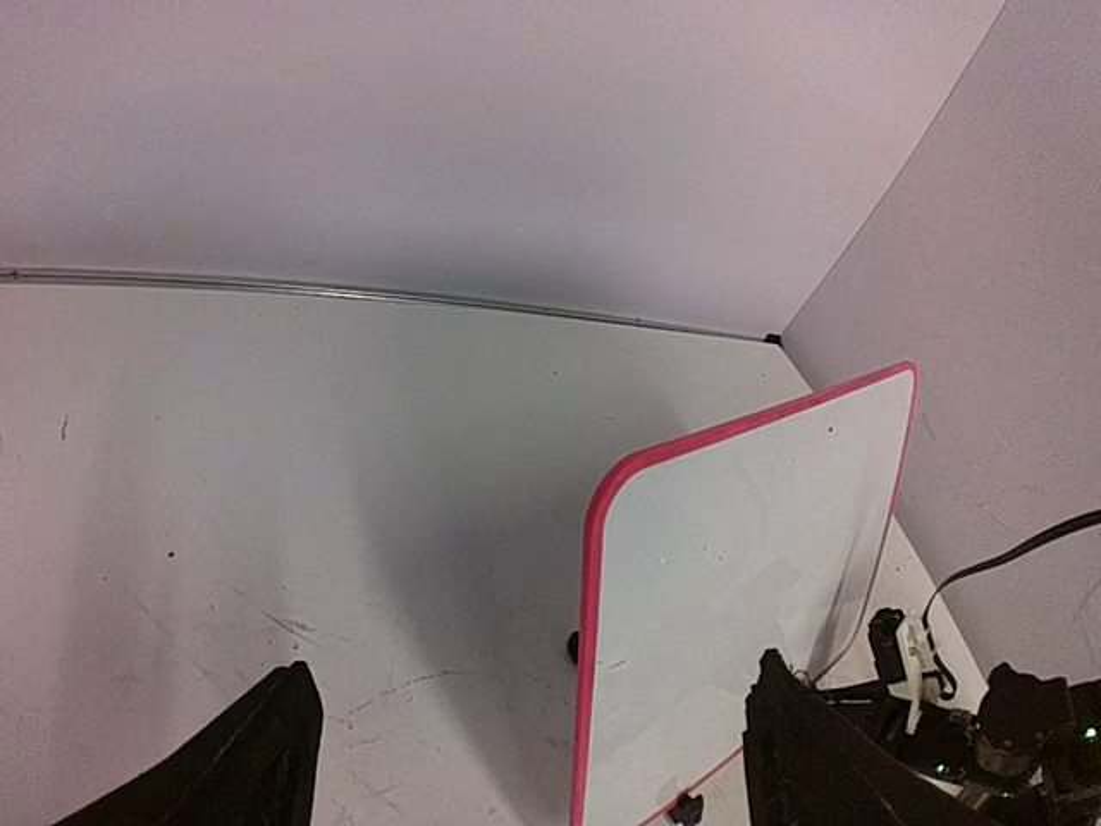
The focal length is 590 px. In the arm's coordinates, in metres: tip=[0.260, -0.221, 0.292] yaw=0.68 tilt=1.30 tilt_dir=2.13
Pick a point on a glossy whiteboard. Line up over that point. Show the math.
Glossy whiteboard: at (735, 534)
Spot straight below the gripper: (342, 819)
Error right in the picture ≈ 0.145 m
Error up in the picture ≈ 0.125 m
Picture right, in the arm's axes = (cos(yaw), sin(yaw)) = (cos(0.68), sin(0.68)) = (0.778, 0.629)
Picture up, in the arm's axes = (-sin(yaw), cos(yaw)) = (-0.629, 0.778)
Move = error right × picture right + error up × picture up = 0.145 × (0.778, 0.629) + 0.125 × (-0.629, 0.778) = (0.034, 0.188) m
Target = tip + move = (0.260, -0.221) + (0.034, 0.188) = (0.294, -0.033) m
Length of the move = √(0.034² + 0.188²) = 0.191 m
Lined up before the move (within 0.02 m)? 0.191 ≥ 0.02, so no
